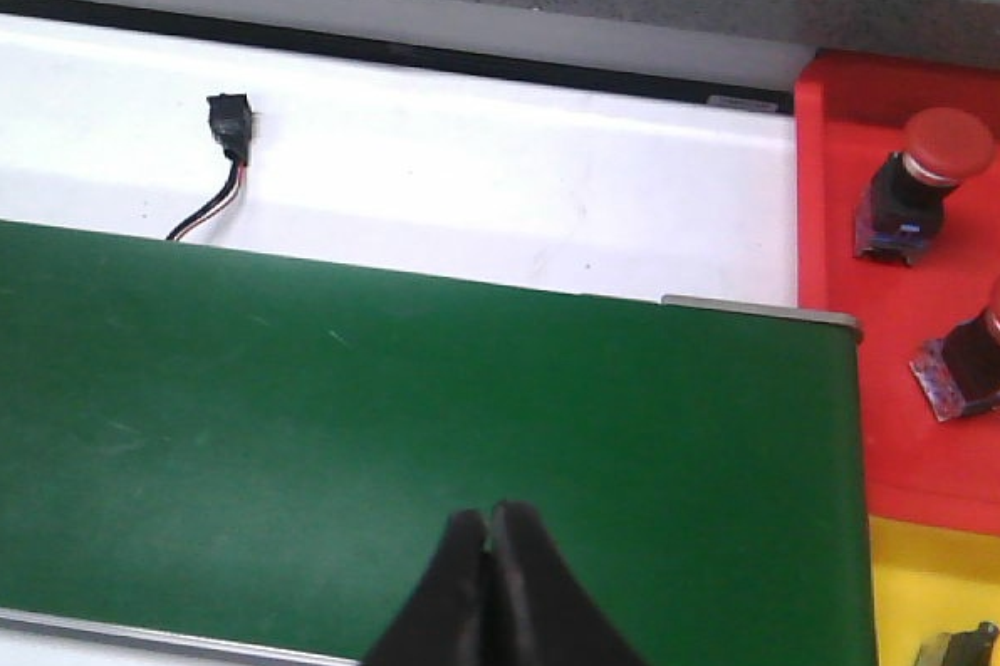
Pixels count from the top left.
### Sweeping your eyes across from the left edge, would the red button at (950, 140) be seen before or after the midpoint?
after

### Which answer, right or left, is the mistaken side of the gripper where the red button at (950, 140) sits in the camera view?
left

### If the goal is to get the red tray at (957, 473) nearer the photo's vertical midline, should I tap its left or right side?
right

